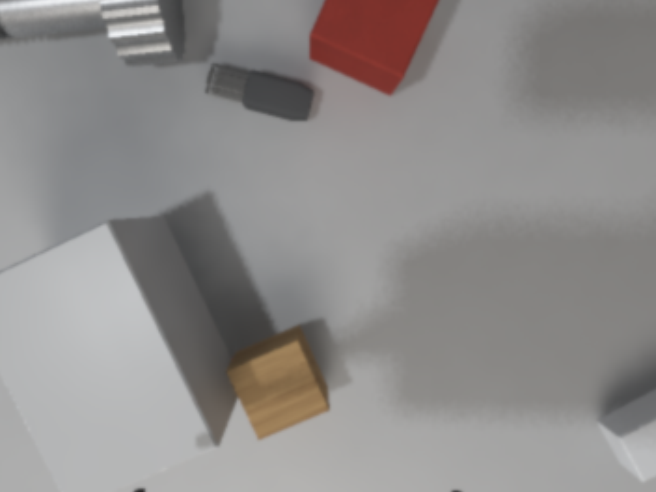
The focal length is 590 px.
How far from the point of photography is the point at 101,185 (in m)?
0.237

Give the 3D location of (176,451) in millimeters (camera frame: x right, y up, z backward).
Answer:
(-47, -64, -177)

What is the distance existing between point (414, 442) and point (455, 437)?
0.017 meters

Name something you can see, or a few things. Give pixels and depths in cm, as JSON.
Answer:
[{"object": "block", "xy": [278, 382], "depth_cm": 21.5}, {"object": "bolt", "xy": [40, 2], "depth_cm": 20.0}, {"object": "plug", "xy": [259, 92], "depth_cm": 22.3}]

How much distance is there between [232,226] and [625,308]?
0.534ft

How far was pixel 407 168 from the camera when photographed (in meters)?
0.240

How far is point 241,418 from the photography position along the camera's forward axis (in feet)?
0.805

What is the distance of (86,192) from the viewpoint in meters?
0.237

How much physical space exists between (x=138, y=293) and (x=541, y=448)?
0.586ft

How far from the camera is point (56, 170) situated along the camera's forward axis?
9.30 inches

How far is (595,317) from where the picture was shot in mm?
246

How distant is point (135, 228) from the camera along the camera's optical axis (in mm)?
194

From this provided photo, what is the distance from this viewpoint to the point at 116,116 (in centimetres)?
23.5

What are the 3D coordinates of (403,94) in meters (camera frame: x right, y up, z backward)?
(0.029, 0.060, -0.238)
